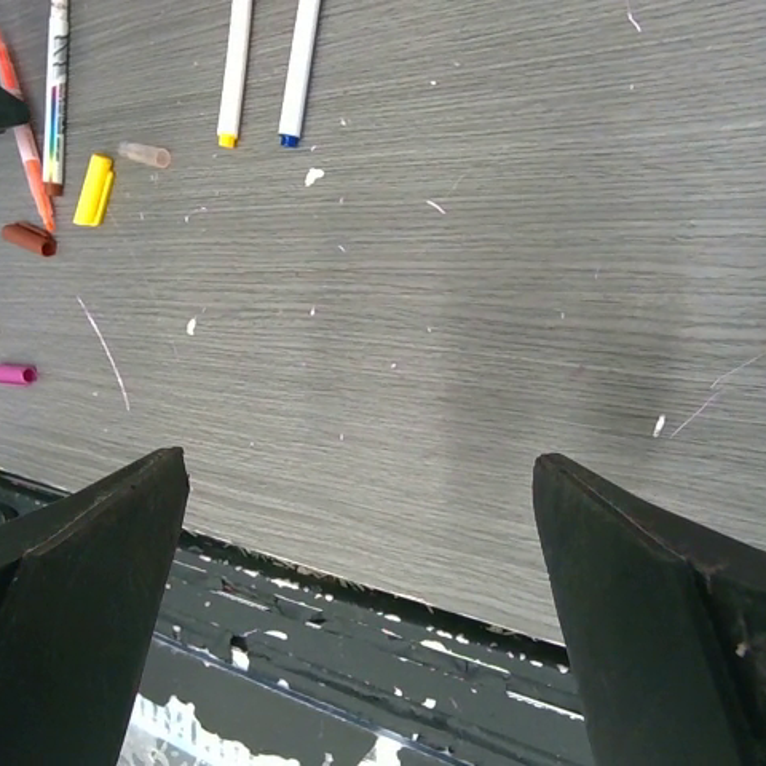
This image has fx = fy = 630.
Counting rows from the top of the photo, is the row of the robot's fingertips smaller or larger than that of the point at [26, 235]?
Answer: Larger
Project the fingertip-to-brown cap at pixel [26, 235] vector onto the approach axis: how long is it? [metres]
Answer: 0.243
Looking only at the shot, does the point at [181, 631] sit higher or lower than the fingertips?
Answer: Lower
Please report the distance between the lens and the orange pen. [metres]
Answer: 0.388
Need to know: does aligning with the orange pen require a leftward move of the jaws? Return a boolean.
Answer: True
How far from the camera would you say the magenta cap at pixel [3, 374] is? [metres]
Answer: 0.414
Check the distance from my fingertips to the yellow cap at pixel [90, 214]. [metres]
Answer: 0.288
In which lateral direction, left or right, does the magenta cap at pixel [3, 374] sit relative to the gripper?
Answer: left
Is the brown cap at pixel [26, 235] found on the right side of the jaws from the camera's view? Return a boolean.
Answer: False
